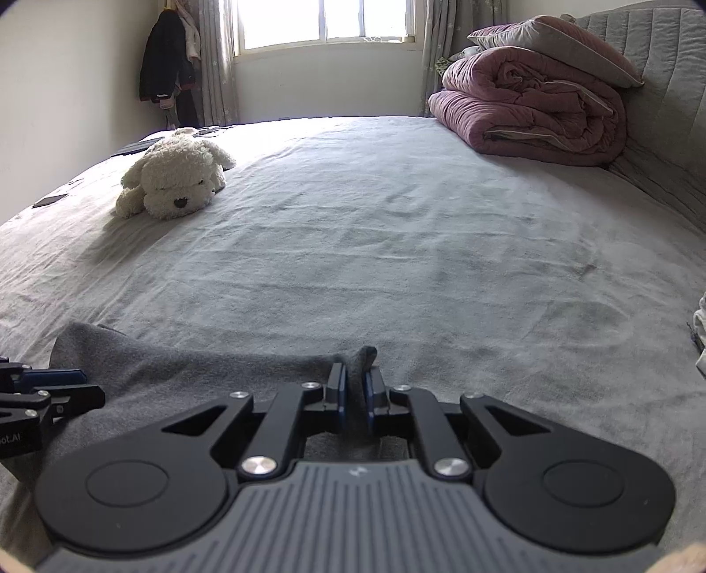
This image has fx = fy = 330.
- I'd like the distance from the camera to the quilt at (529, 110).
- Somewhere near 67.7 centimetres.
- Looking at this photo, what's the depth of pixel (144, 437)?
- Its depth is about 5.8 centimetres.
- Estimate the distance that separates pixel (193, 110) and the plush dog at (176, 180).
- About 235.8 centimetres, straight-line.
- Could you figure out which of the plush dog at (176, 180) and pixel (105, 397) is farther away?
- It's the plush dog at (176, 180).
